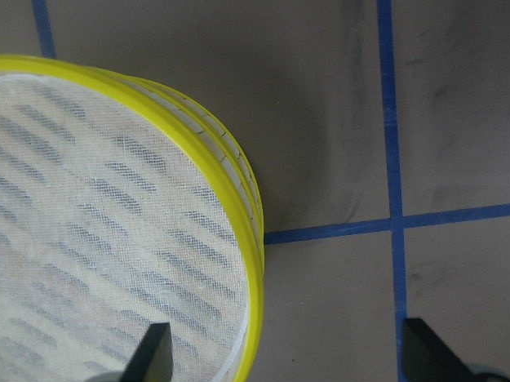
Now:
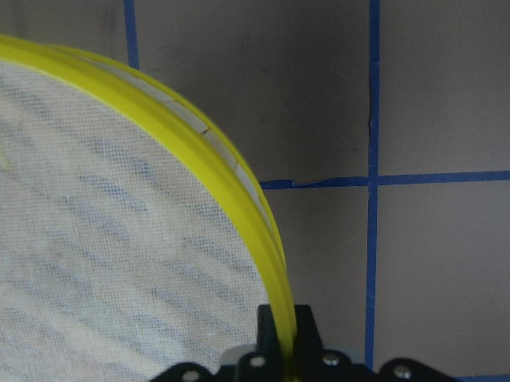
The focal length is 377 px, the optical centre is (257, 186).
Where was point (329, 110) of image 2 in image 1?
out of view
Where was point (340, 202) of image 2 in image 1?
out of view
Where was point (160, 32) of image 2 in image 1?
[425, 8]
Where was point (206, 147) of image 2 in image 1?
moved
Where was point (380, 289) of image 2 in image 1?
out of view
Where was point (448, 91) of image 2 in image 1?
out of view
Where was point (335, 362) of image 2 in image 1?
on the gripper
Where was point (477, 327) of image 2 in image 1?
out of view
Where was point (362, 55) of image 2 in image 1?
out of view
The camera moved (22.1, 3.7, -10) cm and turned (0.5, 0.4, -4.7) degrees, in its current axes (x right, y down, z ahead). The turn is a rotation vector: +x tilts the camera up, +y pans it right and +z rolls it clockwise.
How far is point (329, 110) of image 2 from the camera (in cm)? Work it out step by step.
In image 1: out of view, so can't triangulate
Depth by eye ~ 37.9 cm
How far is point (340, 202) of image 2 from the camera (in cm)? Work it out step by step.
In image 1: out of view, so can't triangulate
Depth by eye ~ 39.6 cm
